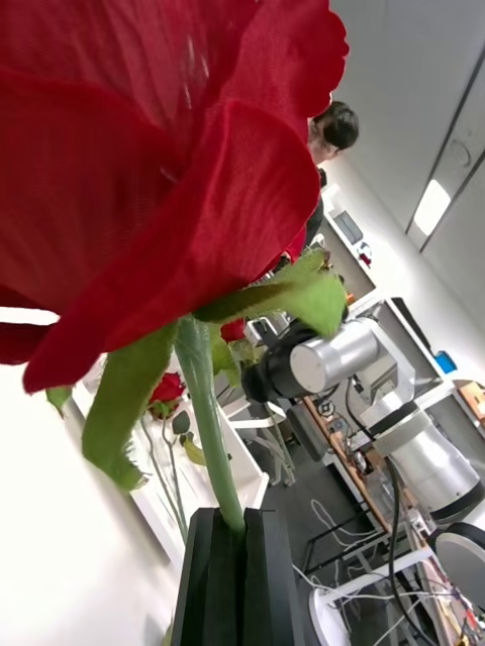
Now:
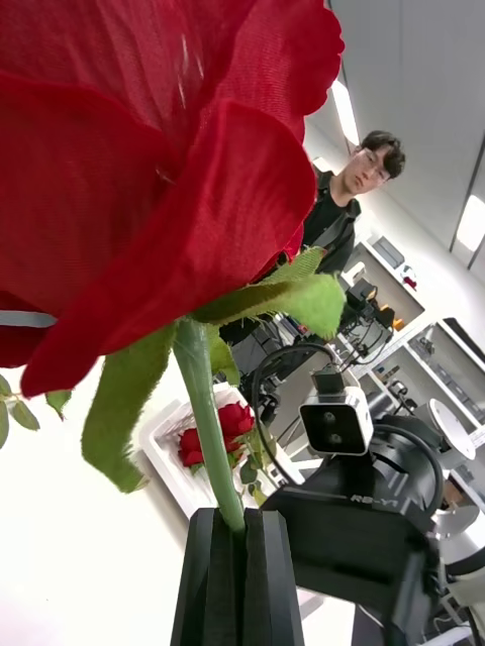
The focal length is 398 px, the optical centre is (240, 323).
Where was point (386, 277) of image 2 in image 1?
[343, 251]
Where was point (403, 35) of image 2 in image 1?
[390, 1]
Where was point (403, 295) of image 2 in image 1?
[357, 271]
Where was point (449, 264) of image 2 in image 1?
[403, 246]
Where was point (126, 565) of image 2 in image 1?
[40, 506]
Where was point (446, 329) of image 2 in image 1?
[392, 308]
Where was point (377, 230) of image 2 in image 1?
[340, 204]
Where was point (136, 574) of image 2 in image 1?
[50, 515]
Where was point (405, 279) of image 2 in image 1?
[361, 255]
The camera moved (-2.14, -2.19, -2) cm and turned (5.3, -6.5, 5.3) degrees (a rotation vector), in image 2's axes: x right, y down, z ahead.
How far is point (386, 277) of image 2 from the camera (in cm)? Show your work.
Same point in image 1: (343, 251)
Lens distortion: small
With the camera's turn undone = (343, 251) rotated by (-5.3, 6.5, -5.3) degrees = (385, 275)
Shift in y = 275 - 277 = -2 px, too small to triangulate
Estimated depth ≈ 517.1 cm
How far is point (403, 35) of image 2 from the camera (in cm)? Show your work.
Same point in image 1: (390, 1)
Lens distortion: too large to triangulate
Estimated depth ≈ 317.3 cm
